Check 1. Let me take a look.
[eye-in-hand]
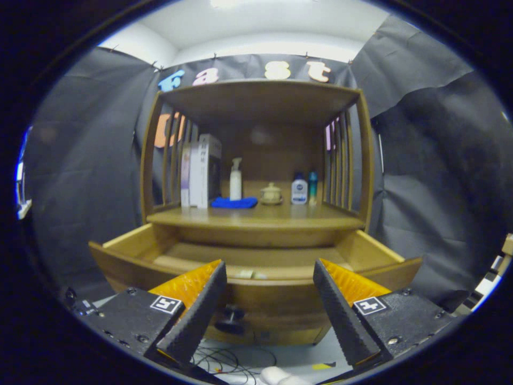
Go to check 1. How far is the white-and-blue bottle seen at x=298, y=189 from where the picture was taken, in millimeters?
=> 647
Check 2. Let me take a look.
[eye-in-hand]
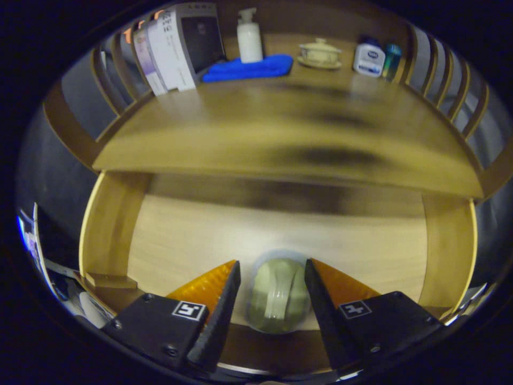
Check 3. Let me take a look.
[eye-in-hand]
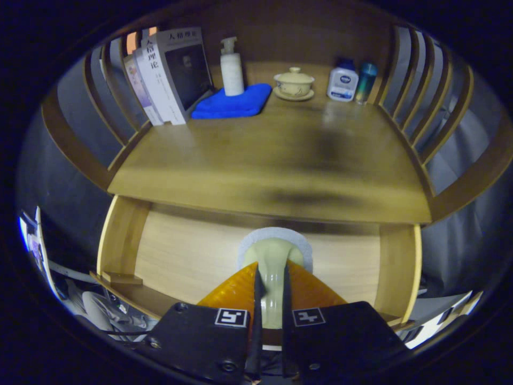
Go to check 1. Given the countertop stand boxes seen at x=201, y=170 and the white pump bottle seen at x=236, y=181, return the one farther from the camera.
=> white pump bottle
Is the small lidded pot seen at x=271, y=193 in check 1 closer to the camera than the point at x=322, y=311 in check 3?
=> no
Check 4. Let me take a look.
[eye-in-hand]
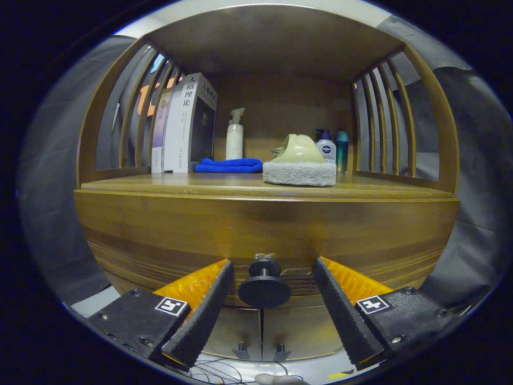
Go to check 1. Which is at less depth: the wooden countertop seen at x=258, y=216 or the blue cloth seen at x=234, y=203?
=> wooden countertop
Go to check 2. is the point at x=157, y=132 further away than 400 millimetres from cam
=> no
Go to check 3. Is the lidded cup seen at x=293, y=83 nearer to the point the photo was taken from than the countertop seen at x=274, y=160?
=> no
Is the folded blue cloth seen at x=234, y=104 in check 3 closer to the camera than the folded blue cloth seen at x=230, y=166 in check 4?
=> yes
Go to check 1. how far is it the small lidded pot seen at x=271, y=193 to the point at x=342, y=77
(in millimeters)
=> 1139
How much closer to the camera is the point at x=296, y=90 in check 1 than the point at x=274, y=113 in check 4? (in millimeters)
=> 91
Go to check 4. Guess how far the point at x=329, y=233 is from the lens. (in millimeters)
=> 130
